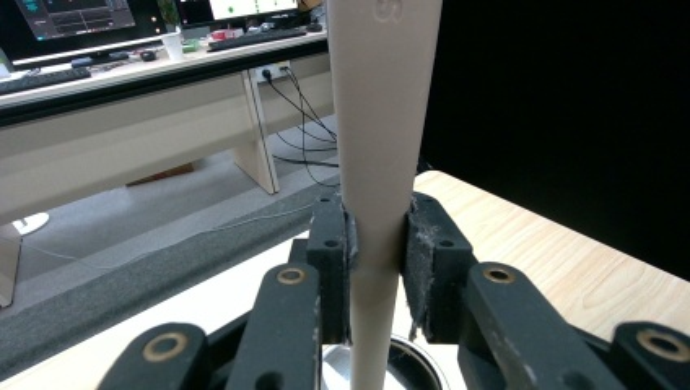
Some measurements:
How far off is the surface at <56, 335> from whoever took this picture? (Unit: feet) Tell me briefly.
Answer: I'd say 3.7 feet.
Of the surface at <217, 249> and the surface at <541, 234>, which sits deeper in the scene? Tell me briefly.
Answer: The surface at <217, 249> is deeper.
Next, the distance between the surface at <541, 234> and the surface at <217, 249>. (Unit: feet) Tell me briefly.
Answer: approx 4.1 feet
Quick check: how far is the surface at <279, 25> from the surface at <85, 281>? (Unit: feet) Tell me briefly.
Answer: They're about 4.4 feet apart.
